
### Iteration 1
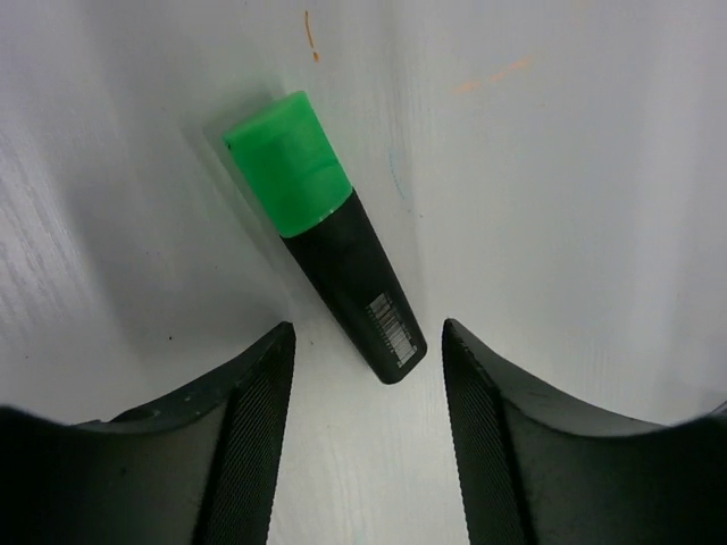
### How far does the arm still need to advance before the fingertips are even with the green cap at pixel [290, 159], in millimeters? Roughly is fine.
21 mm

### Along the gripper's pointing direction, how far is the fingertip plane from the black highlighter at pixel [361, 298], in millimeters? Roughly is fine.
7 mm


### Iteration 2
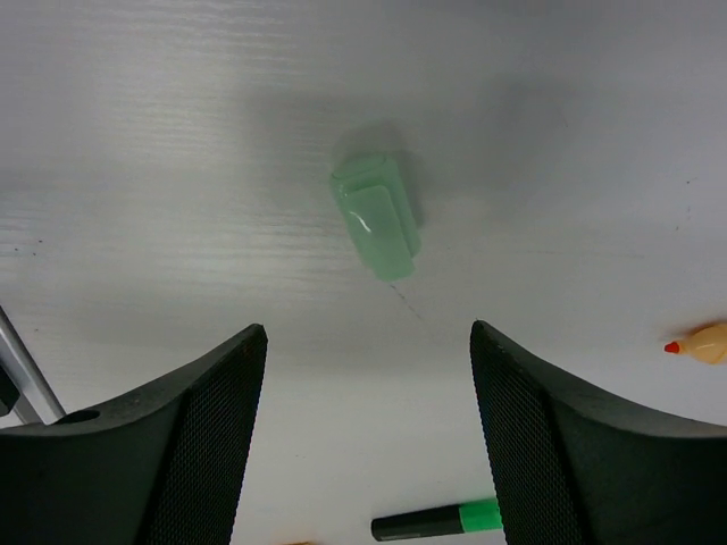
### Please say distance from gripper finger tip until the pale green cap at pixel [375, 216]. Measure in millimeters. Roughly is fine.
38 mm

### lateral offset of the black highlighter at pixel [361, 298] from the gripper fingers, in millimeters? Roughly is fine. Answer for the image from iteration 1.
1 mm left


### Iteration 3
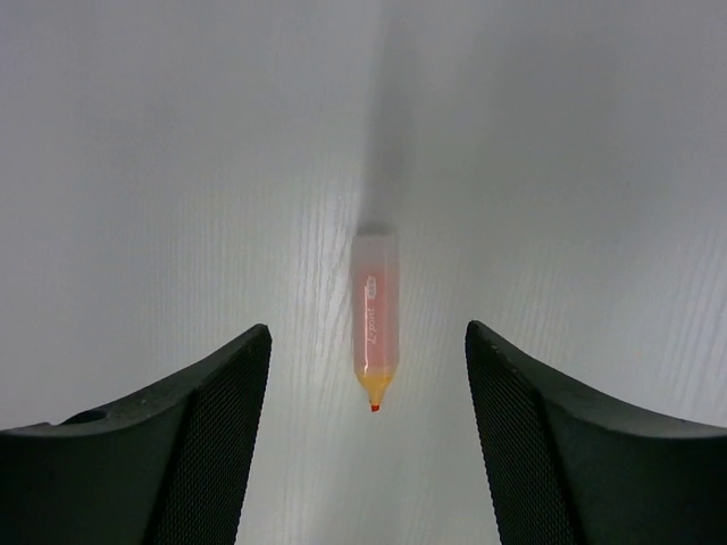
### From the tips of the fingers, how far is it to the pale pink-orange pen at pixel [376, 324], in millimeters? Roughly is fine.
98 mm

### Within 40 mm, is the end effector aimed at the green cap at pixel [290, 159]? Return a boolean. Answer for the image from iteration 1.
False

